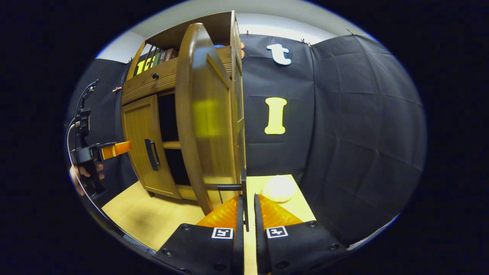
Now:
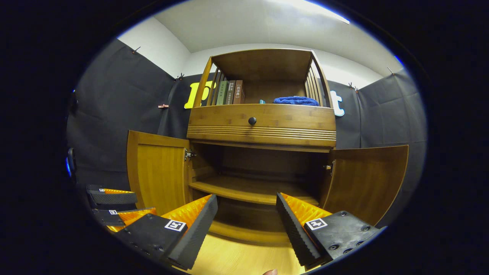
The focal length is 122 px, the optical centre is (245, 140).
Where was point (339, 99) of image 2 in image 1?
[285, 50]
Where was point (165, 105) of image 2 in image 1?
[118, 88]
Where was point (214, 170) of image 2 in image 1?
hidden
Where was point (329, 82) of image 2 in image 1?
[277, 37]
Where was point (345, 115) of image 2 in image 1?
[292, 64]
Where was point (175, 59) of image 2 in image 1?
[125, 46]
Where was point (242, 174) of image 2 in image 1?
hidden
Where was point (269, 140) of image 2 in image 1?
[167, 86]
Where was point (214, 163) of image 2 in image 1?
hidden
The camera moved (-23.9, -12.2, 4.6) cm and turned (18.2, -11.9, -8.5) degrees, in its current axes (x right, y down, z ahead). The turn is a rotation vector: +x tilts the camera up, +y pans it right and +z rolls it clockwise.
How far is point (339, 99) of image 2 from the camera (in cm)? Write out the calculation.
In image 1: (285, 50)
Lens distortion: too large to triangulate
Depth by eye ≈ 82.9 cm
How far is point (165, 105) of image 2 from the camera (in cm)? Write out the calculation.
In image 1: (118, 88)
Lens distortion: too large to triangulate
Depth by eye ≈ 87.5 cm
